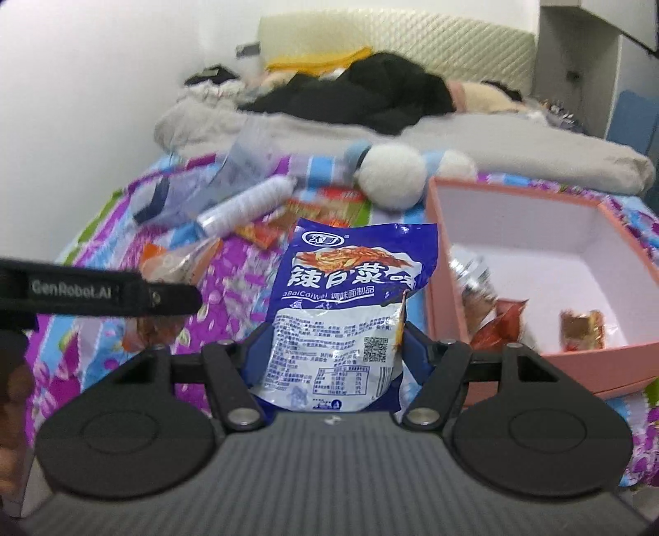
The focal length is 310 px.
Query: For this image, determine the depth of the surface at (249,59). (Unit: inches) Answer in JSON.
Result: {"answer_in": 68.2}
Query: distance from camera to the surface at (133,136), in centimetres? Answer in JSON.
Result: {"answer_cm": 124.7}
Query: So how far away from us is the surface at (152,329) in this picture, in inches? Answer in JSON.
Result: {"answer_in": 6.0}
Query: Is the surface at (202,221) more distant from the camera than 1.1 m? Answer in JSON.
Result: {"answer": false}
